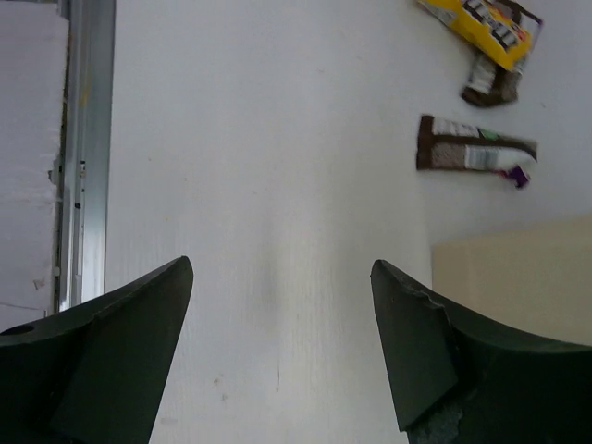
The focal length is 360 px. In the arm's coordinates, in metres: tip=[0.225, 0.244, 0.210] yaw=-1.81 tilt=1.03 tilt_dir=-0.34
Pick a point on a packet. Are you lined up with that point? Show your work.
Packet: at (502, 39)
Spot straight below the gripper: (255, 271)
Error right in the image ≈ 0.237 m
Error up in the image ≈ 0.232 m
Image right, in the arm's axes = (cos(yaw), sin(yaw)) = (cos(-1.81), sin(-1.81)) = (-0.237, -0.972)
Image up, in the arm's axes = (-sin(yaw), cos(yaw)) = (0.972, -0.237)
Move = error right × image right + error up × image up = 0.237 × (-0.237, -0.972) + 0.232 × (0.972, -0.237) = (0.169, -0.285) m
New position = tip + move = (0.225, 0.244) + (0.169, -0.285) = (0.394, -0.041) m
Distance to move = √(0.169² + (-0.285)²) = 0.331 m
Lined up (within 0.02 m)? 0.331 ≥ 0.02, so no
